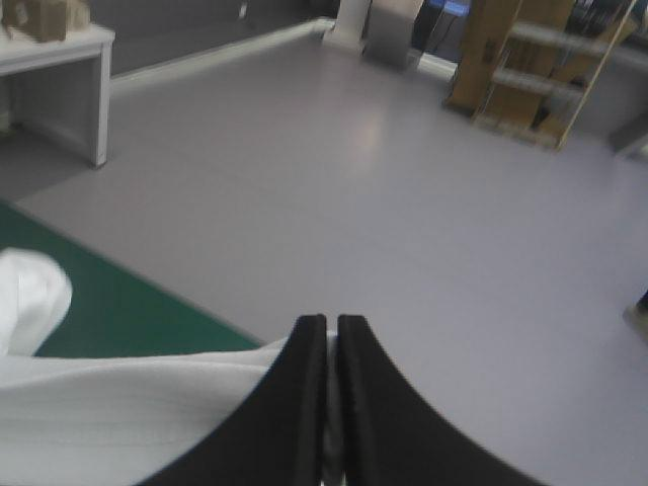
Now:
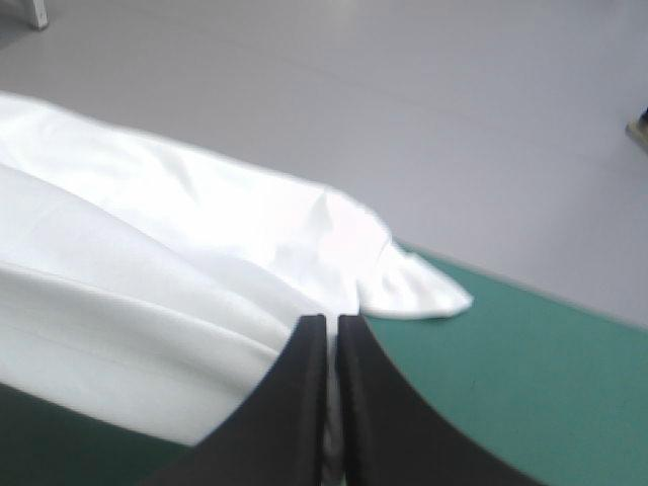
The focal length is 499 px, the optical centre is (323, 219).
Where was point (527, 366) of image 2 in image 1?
out of view
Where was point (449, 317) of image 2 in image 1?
out of view
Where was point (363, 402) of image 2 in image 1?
on the gripper
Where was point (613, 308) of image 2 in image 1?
out of view
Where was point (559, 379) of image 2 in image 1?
out of view
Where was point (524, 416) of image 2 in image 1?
out of view
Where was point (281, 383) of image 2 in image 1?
on the gripper
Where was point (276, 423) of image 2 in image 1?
on the gripper
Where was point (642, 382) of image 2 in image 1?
out of view
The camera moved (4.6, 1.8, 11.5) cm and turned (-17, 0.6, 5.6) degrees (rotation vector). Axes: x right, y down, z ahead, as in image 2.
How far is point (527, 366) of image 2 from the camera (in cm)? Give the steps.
Match in image 1: out of view, so can't triangulate
Estimated depth ≈ 46.9 cm
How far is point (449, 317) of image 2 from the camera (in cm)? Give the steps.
Match in image 1: out of view, so can't triangulate
Estimated depth ≈ 49.4 cm
